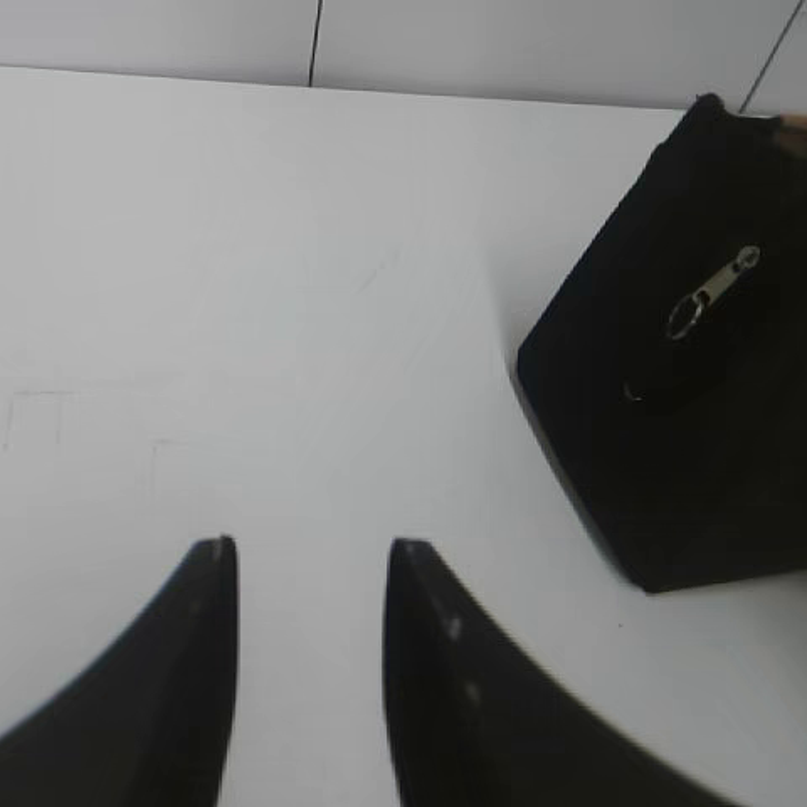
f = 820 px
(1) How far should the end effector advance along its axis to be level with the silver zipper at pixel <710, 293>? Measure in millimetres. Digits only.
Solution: 202
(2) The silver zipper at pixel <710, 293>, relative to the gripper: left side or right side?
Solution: right
